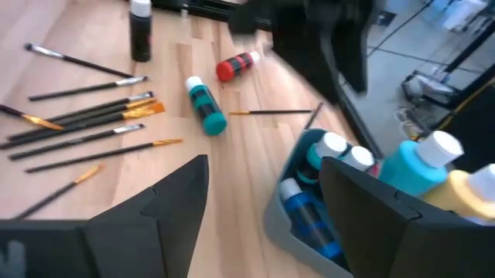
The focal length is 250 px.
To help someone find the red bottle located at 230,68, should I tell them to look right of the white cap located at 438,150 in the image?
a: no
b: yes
a
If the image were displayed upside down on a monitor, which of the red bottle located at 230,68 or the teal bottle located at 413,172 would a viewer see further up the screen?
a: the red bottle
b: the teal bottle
b
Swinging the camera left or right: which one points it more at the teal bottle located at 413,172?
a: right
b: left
a
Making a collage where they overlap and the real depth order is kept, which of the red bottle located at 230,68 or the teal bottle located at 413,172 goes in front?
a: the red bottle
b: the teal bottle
b
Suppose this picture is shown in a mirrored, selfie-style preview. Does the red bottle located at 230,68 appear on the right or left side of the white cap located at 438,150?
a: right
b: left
a
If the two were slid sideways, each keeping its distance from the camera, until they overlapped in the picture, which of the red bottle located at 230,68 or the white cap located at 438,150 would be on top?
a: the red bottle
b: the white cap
b
